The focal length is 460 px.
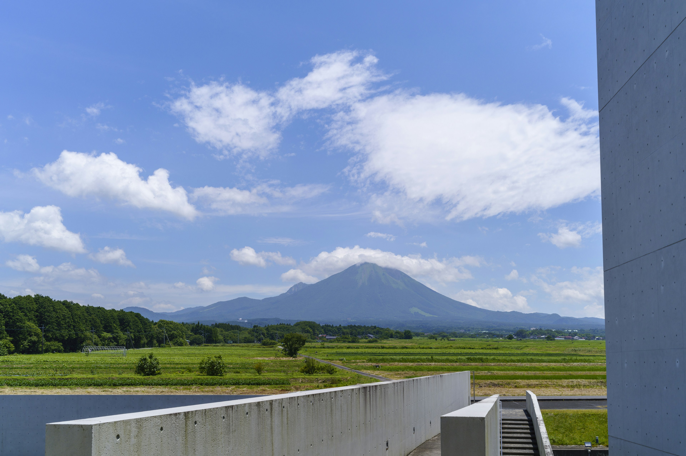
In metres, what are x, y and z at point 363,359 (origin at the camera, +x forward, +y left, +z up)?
(75.50, -3.48, -21.78)

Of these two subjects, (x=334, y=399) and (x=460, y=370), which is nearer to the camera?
(x=334, y=399)

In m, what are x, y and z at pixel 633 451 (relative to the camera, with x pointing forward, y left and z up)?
(7.86, -5.00, -3.84)

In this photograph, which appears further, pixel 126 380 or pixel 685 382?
pixel 126 380

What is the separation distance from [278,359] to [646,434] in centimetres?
7289

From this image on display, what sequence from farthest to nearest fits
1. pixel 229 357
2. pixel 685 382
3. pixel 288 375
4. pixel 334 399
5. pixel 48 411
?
1. pixel 229 357
2. pixel 288 375
3. pixel 48 411
4. pixel 334 399
5. pixel 685 382

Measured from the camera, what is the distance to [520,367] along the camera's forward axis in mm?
63250

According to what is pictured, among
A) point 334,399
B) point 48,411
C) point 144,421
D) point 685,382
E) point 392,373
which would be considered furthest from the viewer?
point 392,373

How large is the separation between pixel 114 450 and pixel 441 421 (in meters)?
4.32

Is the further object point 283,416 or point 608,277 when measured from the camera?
point 608,277

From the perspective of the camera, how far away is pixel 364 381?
48.7 meters

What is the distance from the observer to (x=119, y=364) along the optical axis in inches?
2363

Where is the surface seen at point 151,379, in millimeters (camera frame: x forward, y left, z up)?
(41438, 17441, -13773)

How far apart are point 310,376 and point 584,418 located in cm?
2522

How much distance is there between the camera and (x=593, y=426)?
94.2 feet

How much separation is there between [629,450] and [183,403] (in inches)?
797

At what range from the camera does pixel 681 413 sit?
20.9 feet

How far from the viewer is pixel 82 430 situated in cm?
359

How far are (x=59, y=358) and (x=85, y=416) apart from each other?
2224 inches

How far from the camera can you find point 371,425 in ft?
31.6

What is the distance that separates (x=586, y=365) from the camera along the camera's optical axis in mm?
64812

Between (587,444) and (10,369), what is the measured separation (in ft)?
185

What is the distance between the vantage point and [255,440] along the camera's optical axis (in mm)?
5758
